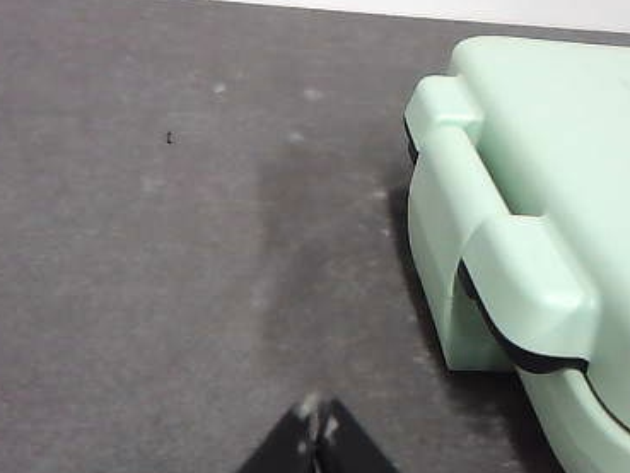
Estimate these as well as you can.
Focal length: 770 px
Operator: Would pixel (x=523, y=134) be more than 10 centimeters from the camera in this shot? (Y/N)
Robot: Y.
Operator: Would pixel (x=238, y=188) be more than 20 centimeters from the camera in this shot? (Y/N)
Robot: Y.
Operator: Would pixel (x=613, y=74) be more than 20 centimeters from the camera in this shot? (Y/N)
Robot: Y.
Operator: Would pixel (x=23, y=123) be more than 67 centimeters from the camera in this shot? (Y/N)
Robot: N.
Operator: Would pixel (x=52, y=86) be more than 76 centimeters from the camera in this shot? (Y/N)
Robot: N.
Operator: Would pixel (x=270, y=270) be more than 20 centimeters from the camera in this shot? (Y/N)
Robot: Y.
